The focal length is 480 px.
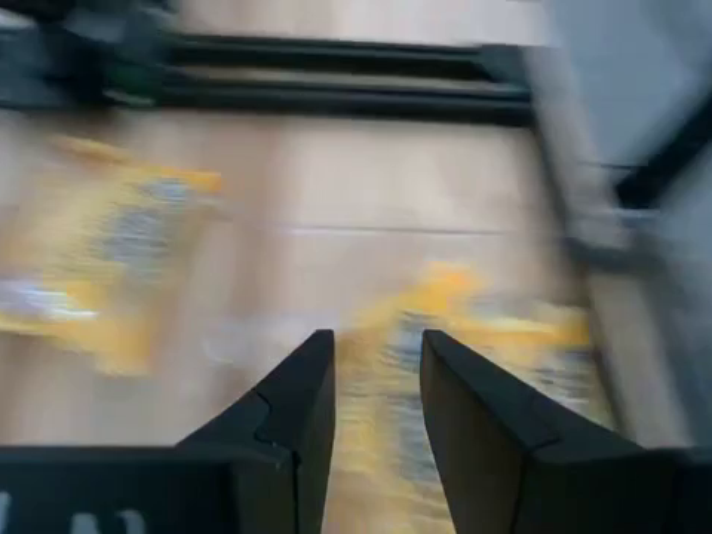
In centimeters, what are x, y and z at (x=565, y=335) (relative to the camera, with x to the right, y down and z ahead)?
(12.6, 4.2, 29.2)

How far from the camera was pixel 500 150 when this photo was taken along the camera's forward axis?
1.259ft

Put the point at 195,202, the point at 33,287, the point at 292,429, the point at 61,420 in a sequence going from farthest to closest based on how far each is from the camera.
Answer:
the point at 195,202, the point at 33,287, the point at 61,420, the point at 292,429

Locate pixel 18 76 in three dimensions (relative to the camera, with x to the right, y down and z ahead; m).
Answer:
(-0.250, -0.141, 0.342)

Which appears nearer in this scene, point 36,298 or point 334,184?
point 36,298

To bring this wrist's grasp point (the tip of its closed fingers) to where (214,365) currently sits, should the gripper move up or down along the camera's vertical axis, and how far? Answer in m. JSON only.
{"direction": "down", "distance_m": 0.039}

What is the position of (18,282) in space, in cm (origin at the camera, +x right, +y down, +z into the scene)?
(-20.8, 1.0, 28.4)

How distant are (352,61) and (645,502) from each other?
40.8 centimetres

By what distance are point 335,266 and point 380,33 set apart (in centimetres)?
24.4

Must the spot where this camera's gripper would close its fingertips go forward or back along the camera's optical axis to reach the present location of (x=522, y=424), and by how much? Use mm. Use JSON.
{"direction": "back", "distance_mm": 45}

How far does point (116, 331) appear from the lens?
10.72 inches

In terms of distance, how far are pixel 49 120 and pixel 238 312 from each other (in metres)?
0.218

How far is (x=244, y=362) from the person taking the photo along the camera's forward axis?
0.918ft

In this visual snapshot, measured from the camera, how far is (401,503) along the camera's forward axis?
0.246 meters

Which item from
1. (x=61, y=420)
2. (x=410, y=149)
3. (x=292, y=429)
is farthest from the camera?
(x=410, y=149)

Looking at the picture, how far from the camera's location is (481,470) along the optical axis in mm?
72

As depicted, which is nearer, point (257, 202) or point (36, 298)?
point (36, 298)

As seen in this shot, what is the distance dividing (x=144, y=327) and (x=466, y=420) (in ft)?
0.827

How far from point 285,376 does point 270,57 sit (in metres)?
0.370

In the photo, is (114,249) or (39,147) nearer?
(114,249)

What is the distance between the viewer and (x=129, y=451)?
0.035 metres

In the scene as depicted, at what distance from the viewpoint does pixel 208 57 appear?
383 mm

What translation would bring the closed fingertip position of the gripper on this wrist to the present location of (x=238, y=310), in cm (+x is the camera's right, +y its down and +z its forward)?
(-8.0, 0.8, 18.5)

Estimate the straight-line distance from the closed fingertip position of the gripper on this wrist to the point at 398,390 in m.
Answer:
0.170

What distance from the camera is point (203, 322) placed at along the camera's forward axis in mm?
289

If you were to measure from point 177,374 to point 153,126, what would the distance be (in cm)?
19.6

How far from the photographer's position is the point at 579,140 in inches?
14.55
